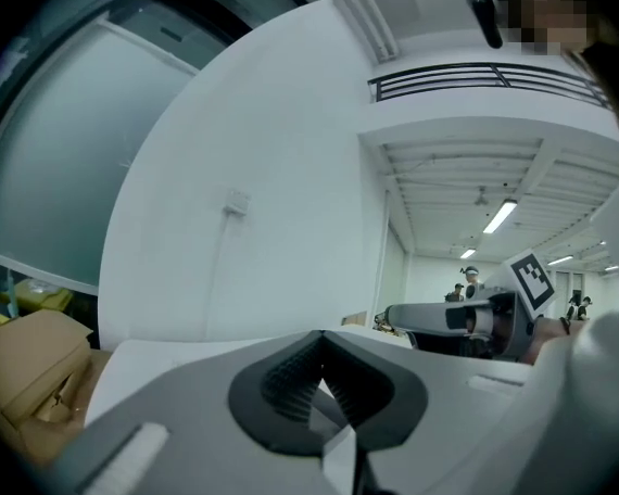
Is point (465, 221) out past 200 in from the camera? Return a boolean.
False
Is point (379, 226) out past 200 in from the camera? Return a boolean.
False
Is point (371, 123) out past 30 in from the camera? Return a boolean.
True
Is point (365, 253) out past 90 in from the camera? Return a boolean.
False
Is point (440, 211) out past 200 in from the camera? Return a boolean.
False
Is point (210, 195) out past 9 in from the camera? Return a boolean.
True
